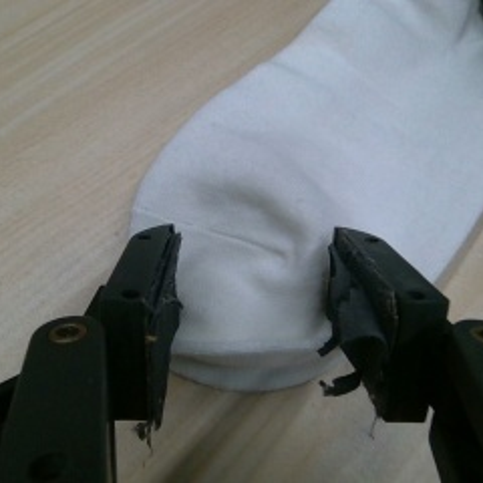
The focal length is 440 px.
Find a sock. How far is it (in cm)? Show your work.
Pixel: (355, 131)
Endpoints: (266, 62), (441, 273)
Size in the image = √((441 - 266)² + (273 - 62)²) = 274 px
Actual size ≈ 8.8 cm
Distance = focal length × actual size / size in the image = 440 × 8.8 / 274 = 14.1 cm
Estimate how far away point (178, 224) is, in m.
0.109
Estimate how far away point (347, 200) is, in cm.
12.6
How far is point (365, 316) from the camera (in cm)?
8.0
